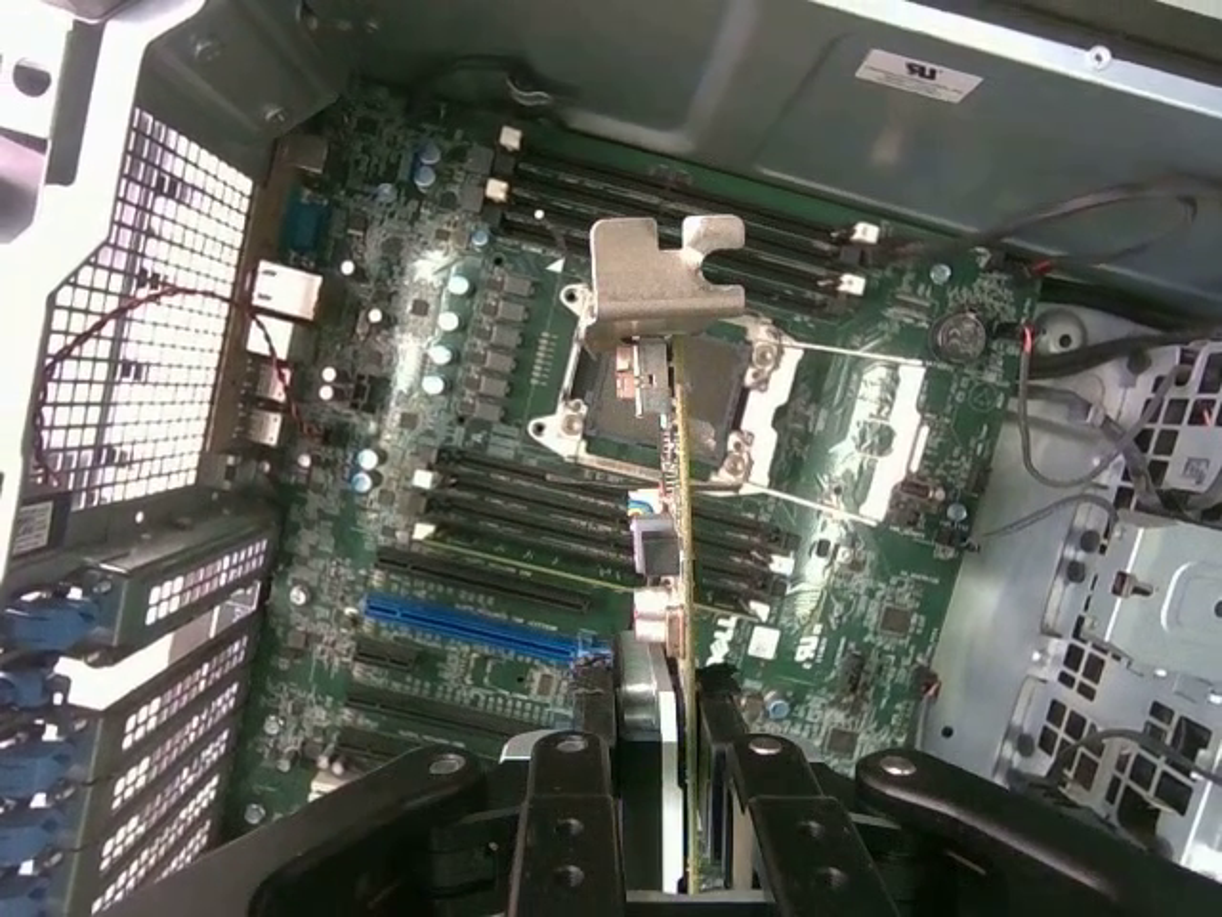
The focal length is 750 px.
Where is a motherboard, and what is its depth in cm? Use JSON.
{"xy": [464, 467], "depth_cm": 31.0}
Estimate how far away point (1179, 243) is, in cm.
25.8
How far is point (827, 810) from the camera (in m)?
0.088
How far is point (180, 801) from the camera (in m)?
0.277
